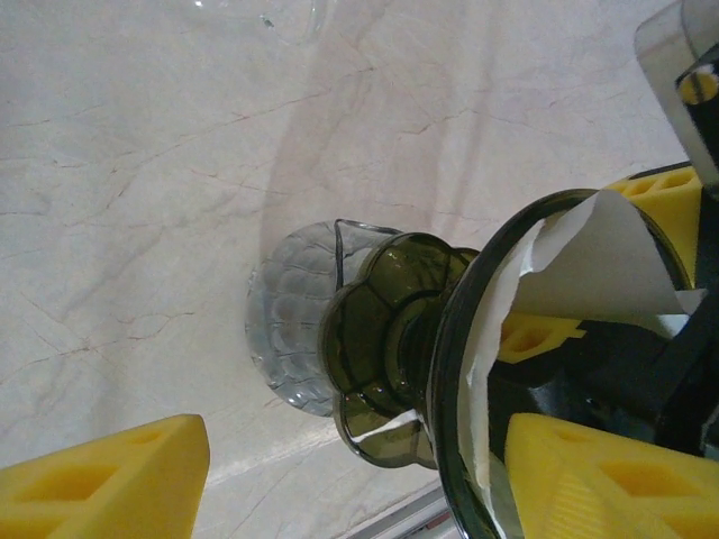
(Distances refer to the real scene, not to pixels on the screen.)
distance pixel column 309, row 446 to pixel column 182, row 285 ... 118 mm
true distance pixel column 174, row 230 to pixel column 526, row 363 ... 189 mm
pixel column 174, row 230 depth from viewpoint ... 232 mm
range to pixel column 309, row 446 ... 258 mm
measured depth of pixel column 182, row 285 ... 232 mm
